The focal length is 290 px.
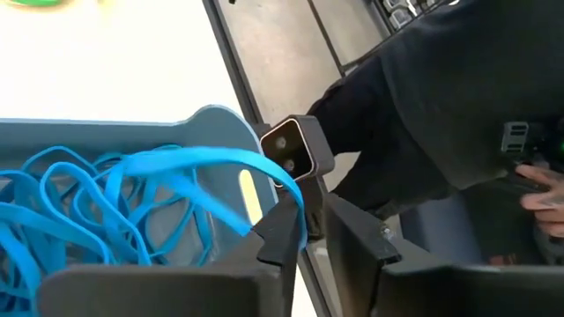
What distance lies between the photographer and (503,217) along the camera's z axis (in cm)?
102.2

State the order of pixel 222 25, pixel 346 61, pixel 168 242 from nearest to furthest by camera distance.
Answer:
pixel 168 242
pixel 222 25
pixel 346 61

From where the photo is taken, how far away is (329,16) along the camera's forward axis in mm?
2302

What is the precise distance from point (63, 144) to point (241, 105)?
138mm

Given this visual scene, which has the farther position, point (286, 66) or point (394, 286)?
point (286, 66)

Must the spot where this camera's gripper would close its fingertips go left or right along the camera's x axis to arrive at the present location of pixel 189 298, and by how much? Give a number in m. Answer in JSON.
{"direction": "left", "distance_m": 0.022}

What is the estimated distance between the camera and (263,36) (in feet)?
5.454

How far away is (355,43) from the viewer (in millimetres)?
2410

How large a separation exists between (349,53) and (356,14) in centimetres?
68.2

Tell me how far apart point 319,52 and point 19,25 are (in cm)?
199.1

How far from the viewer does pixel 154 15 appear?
8.92 inches

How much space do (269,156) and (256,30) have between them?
5.320ft

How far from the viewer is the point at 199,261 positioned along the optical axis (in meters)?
0.167

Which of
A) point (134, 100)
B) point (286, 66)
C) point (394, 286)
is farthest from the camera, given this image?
point (286, 66)

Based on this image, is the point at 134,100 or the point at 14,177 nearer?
the point at 14,177

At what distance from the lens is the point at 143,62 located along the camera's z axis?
0.669 ft

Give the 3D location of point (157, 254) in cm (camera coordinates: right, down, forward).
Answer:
(-6.9, 5.0, 15.4)

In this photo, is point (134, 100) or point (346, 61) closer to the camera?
point (134, 100)

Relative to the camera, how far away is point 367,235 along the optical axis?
0.072 meters

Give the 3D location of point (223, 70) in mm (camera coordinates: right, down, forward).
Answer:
(-54, -80, 251)

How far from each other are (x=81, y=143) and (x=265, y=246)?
0.123 metres

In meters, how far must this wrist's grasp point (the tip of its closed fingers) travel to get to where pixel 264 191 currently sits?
0.051

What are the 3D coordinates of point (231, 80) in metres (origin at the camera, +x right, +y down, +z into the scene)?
(-0.047, -0.071, 0.252)

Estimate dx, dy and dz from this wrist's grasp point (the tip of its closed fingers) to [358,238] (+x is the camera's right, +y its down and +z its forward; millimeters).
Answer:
(8, 0, -39)

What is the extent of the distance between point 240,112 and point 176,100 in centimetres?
5.4

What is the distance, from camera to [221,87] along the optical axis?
241mm

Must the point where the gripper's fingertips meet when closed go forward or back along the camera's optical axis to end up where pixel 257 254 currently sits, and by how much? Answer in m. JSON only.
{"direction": "back", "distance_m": 0.048}
